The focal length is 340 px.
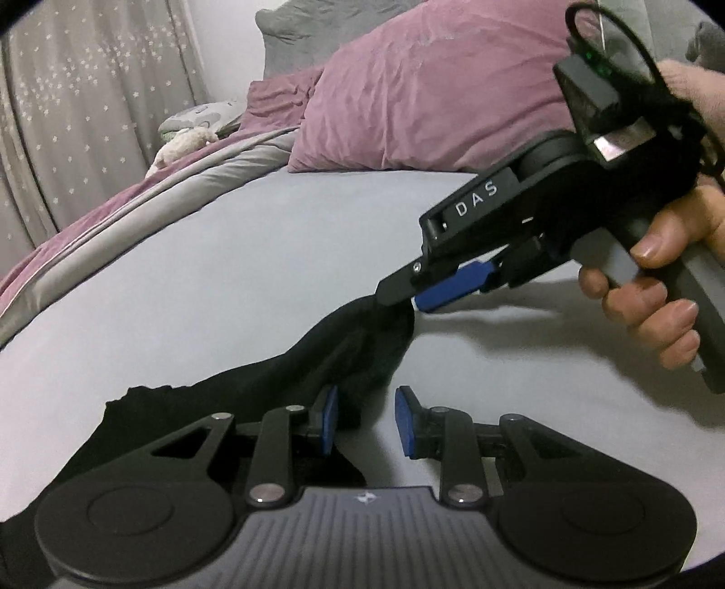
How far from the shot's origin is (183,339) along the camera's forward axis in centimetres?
27.5

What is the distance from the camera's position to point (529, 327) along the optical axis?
20.3cm

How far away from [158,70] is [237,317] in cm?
228.5

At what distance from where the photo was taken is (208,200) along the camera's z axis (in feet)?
2.187

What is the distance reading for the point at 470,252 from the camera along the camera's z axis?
16.1cm

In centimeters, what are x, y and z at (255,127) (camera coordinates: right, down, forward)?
(-37.7, -62.6, 97.6)

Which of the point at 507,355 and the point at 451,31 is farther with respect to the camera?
the point at 451,31

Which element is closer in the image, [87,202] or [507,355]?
[507,355]

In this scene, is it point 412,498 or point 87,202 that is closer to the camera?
point 412,498

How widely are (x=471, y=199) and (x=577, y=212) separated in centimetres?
5.2

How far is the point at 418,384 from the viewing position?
0.618 ft

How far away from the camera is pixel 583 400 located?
152mm

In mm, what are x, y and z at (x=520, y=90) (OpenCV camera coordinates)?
(190, -273, 318)

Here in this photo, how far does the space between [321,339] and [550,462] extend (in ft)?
0.475

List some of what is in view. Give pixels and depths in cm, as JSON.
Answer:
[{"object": "black garment", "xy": [281, 376], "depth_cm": 17.9}, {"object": "grey bed sheet", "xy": [204, 272], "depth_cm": 37.5}]

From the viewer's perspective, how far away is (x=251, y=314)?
0.280 meters

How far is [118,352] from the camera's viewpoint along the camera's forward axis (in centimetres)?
28.4

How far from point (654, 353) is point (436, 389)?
0.150 m
